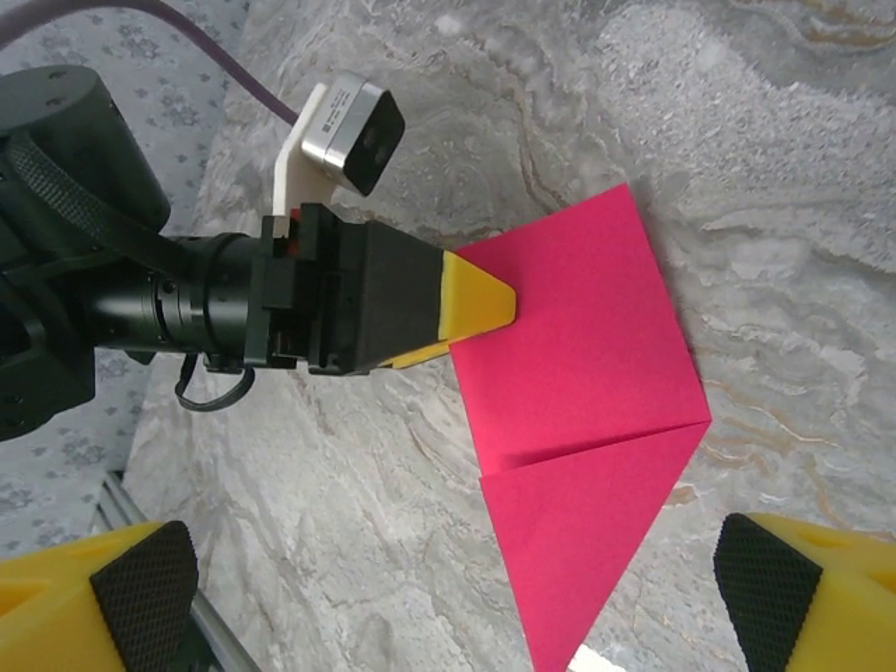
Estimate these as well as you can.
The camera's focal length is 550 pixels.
The off-center distance of the paper seen at x=595, y=352 from the gripper centerline is 2.3 in right.
The distance between the camera and the paper seen at x=595, y=352 comes out to 8.6 in.
